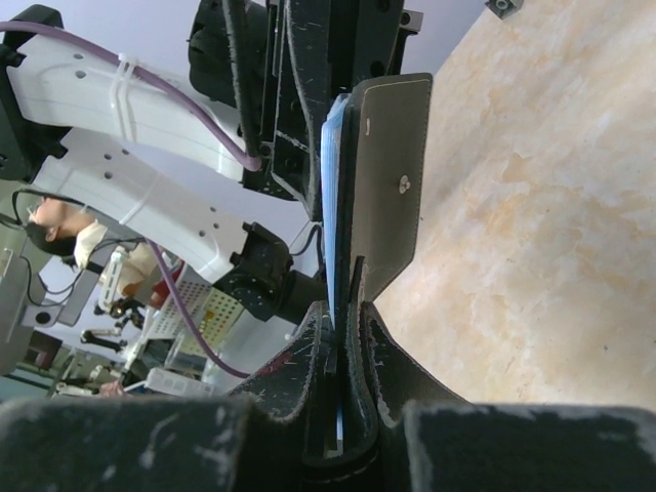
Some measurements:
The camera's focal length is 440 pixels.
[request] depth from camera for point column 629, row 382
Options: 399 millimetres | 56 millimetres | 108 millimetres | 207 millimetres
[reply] 207 millimetres
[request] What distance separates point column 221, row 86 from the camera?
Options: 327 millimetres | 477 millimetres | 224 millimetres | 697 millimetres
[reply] 327 millimetres
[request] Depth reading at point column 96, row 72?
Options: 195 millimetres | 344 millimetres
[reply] 344 millimetres
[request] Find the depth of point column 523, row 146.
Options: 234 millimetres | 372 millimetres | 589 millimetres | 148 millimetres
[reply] 372 millimetres
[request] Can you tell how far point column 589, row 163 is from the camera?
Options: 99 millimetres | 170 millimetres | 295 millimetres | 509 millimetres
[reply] 295 millimetres
